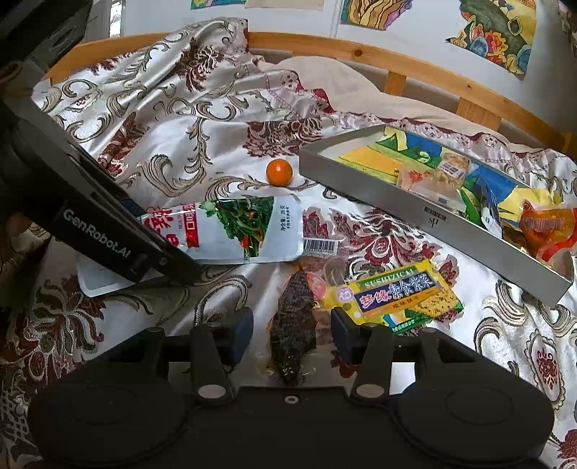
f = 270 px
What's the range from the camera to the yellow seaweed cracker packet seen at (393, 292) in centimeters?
19.2
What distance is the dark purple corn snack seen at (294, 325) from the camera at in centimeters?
15.8
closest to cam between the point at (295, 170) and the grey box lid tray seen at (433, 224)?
grey box lid tray seen at (433, 224)
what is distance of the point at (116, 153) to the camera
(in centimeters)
27.9
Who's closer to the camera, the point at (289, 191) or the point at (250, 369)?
point at (250, 369)
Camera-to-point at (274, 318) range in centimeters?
16.6
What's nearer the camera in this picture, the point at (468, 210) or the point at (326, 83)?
point at (468, 210)
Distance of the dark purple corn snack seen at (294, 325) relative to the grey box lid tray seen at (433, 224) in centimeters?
17.6
